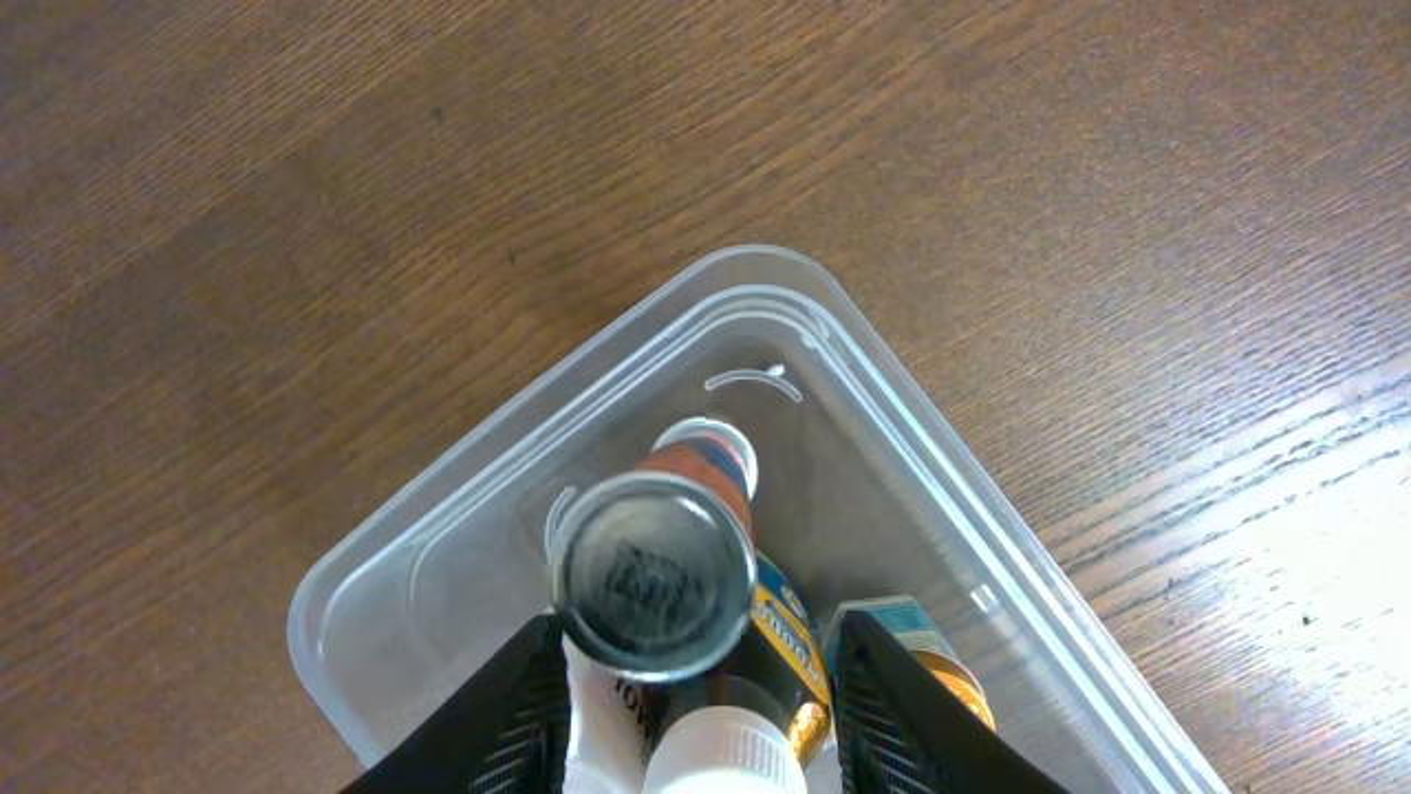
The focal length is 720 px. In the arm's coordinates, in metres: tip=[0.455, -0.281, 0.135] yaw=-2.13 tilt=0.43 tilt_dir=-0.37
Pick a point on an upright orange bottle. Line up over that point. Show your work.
Upright orange bottle: at (653, 578)
Going straight down, the gripper lands at: (699, 651)
Error right in the image ≈ -0.006 m
Error up in the image ≈ 0.011 m
Image right, in the arm's axes = (cos(yaw), sin(yaw)) = (cos(-2.13), sin(-2.13)) = (-0.531, -0.848)
Image up, in the arm's axes = (-sin(yaw), cos(yaw)) = (0.848, -0.531)
Move = error right * image right + error up * image up = -0.006 * (-0.531, -0.848) + 0.011 * (0.848, -0.531) = (0.013, -0.001) m
New position = tip + move = (0.455, -0.281) + (0.013, -0.001) = (0.468, -0.282) m
Length of the move = sqrt(0.013^2 + (-0.001)^2) = 0.013 m
Lined up to begin with (within 0.02 m)? 0.013 < 0.02, so yes
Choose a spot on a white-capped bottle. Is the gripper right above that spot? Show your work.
White-capped bottle: at (717, 759)
Going straight down, the gripper lands at: (699, 651)
Error right in the image ≈ 0.001 m
Error up in the image ≈ -0.028 m
Image right, in the arm's axes = (cos(yaw), sin(yaw)) = (cos(-2.13), sin(-2.13)) = (-0.531, -0.848)
Image up, in the arm's axes = (-sin(yaw), cos(yaw)) = (0.848, -0.531)
Move = error right * image right + error up * image up = 0.001 * (-0.531, -0.848) + (-0.028) * (0.848, -0.531) = (-0.024, 0.014) m
New position = tip + move = (0.455, -0.281) + (-0.024, 0.014) = (0.431, -0.267) m
Length of the move = sqrt((-0.024)^2 + 0.014^2) = 0.028 m
Lined up (within 0.02 m)? 0.028 >= 0.02, so no
